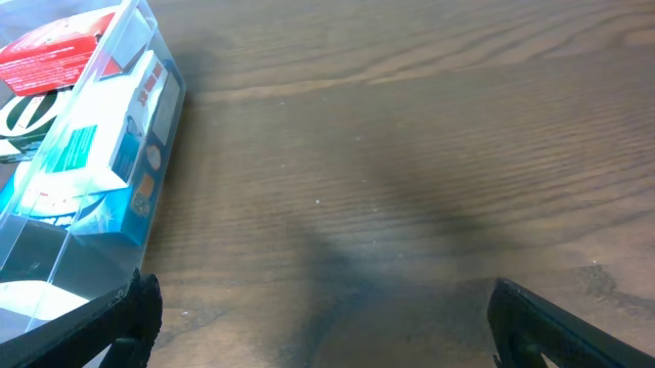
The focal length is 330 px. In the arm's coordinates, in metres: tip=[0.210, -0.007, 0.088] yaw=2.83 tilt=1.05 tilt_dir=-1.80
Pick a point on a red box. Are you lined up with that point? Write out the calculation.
Red box: pixel (44, 59)
Going straight down, the gripper lands at: (353, 357)
Gap right in the picture ≈ -0.198 m
Gap up in the picture ≈ 0.174 m
Picture right, in the arm's axes = (cos(yaw), sin(yaw)) = (cos(2.83), sin(2.83)) = (-0.952, 0.307)
Picture up, in the arm's axes = (-sin(yaw), cos(yaw)) = (-0.307, -0.952)
Move = gap right · picture right + gap up · picture up = -0.198 · (-0.952, 0.307) + 0.174 · (-0.307, -0.952) = (0.135, -0.226) m
New position = tip + move = (0.210, -0.007) + (0.135, -0.226) = (0.345, -0.233) m
Distance to move = √(0.135² + (-0.226)²) = 0.263 m
Lined up (within 0.02 m)? 0.263 ≥ 0.02, so no
